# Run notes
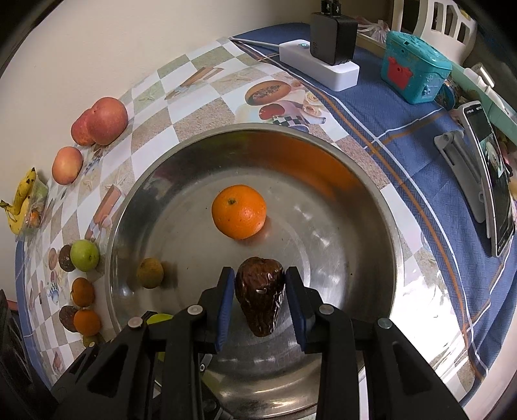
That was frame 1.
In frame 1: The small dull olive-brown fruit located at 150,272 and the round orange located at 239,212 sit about 92 mm from each other.
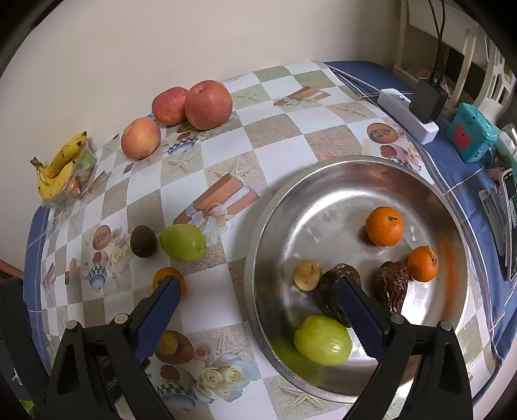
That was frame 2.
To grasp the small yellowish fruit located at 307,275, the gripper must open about 24 mm.
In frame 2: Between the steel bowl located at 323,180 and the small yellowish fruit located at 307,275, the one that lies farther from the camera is the steel bowl.
